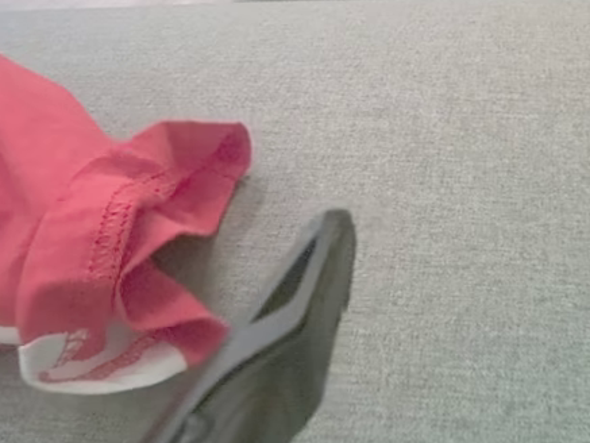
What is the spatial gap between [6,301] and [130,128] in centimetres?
12.5

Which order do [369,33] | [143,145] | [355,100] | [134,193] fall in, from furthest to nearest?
[369,33] > [355,100] > [143,145] > [134,193]

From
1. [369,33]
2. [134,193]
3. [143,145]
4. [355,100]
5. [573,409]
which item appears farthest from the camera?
[369,33]

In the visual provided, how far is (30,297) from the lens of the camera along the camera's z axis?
0.167m

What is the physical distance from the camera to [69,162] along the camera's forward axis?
208 mm

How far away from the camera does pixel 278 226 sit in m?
0.234

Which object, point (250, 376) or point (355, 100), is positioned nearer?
point (250, 376)

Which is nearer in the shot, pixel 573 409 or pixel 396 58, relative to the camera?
pixel 573 409

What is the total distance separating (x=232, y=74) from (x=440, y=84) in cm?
10.2

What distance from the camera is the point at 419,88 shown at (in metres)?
0.289

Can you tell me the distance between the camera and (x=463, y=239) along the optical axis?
21.1cm

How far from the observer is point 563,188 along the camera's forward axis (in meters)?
0.219

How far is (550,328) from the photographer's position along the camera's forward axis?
0.178 meters

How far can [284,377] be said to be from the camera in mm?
85

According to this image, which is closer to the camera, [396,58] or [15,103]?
[15,103]

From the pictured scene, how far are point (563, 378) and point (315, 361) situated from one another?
0.103 meters

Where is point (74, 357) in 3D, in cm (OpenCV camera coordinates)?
(-4.9, 3.1, 17.4)

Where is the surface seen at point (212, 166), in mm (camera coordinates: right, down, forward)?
(-27, -19, 246)

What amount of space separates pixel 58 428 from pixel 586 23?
29.5cm

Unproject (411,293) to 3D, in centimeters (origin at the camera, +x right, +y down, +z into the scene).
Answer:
(3.4, 2.2, 20.0)

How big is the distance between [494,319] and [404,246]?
0.041 m

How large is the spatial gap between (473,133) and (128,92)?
6.59 inches

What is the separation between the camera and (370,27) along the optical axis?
362 millimetres
